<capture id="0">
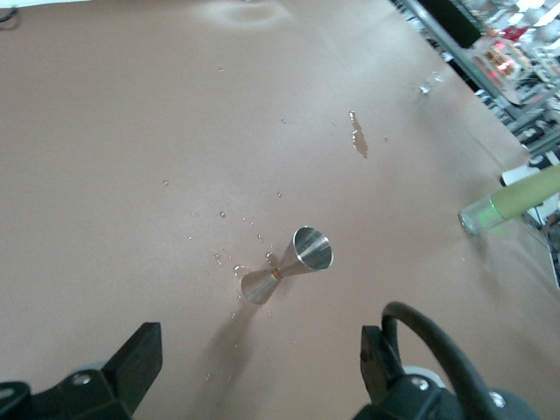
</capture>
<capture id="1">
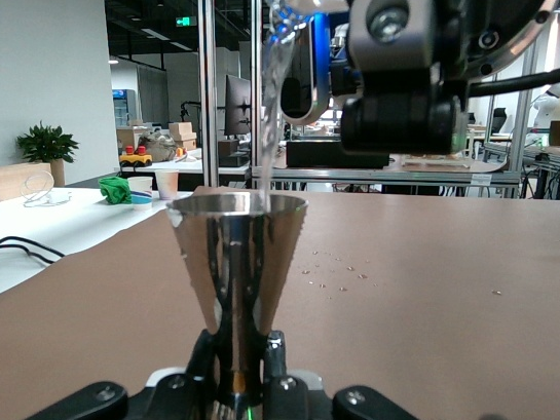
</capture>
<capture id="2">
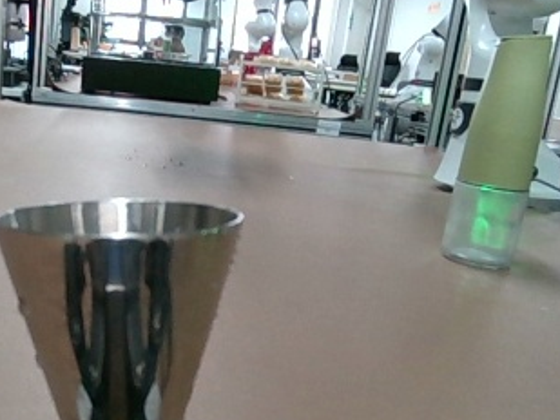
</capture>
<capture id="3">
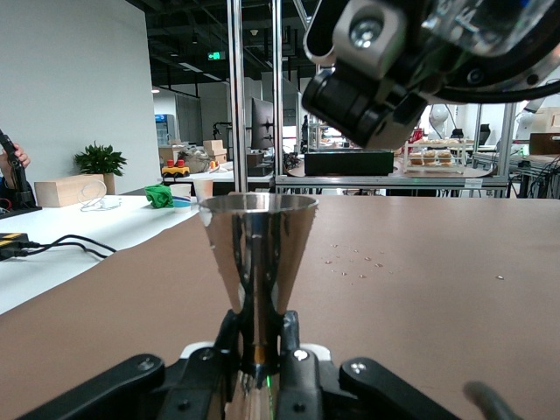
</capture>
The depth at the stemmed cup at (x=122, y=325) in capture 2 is 10.6 centimeters.
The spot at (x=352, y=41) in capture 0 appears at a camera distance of 105.3 centimeters.
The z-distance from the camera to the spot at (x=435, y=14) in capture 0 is 207.9 centimeters.
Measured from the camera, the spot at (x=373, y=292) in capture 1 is 55.3 centimeters away.
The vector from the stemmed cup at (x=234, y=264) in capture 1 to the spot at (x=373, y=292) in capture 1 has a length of 47.1 centimeters.
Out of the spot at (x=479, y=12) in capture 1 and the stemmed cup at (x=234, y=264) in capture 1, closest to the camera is the stemmed cup at (x=234, y=264) in capture 1.
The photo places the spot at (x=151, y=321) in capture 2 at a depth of 10.7 centimeters.
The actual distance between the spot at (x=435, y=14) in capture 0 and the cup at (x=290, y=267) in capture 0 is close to 235.9 centimeters.
